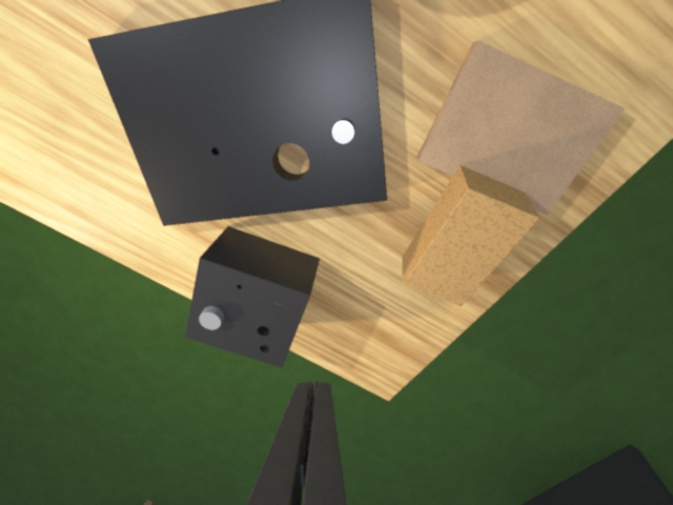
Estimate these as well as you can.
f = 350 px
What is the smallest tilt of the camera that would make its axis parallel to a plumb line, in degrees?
~28 deg.

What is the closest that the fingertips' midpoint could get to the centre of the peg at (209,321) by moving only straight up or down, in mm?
~125 millimeters.

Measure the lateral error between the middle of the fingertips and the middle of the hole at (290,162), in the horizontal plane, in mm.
~59 millimeters.

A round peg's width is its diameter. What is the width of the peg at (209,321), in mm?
~17 millimeters.

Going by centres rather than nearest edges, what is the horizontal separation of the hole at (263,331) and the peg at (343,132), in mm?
~166 millimeters.

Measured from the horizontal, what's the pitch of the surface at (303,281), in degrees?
~90 deg.

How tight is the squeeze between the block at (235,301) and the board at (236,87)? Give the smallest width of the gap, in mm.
~13 millimeters.

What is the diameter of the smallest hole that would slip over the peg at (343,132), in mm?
~14 millimeters.

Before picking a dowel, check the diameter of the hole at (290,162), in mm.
~28 millimeters.

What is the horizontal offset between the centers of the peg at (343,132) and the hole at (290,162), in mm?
~47 millimeters.

